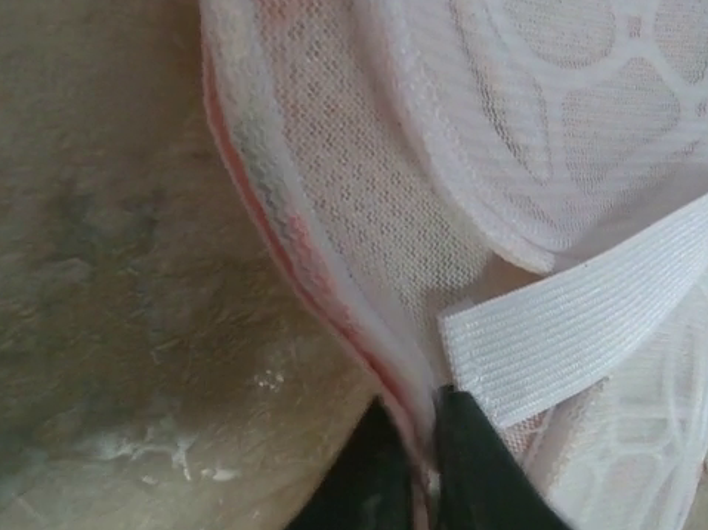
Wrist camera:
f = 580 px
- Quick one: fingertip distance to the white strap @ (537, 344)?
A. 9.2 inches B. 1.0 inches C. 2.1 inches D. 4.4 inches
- B
